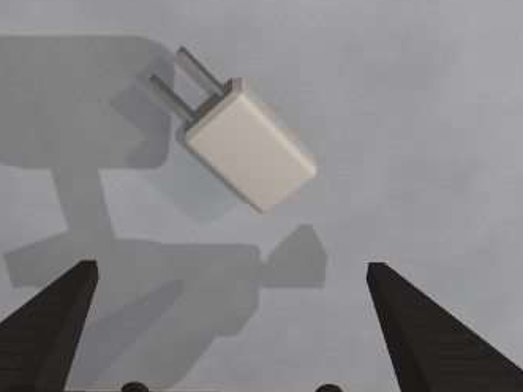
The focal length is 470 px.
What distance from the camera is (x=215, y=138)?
0.14m

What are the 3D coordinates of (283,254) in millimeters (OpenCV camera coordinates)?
(8, 22, 189)

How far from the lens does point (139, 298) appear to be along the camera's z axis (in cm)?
19.7

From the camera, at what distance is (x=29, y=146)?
0.16 metres

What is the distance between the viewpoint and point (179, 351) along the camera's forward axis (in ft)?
0.70

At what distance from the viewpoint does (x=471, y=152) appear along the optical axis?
0.17 metres

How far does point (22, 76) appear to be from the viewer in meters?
0.14

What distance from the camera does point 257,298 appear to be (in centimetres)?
20.0

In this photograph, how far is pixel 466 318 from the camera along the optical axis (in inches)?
8.40

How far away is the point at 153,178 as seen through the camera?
167 mm
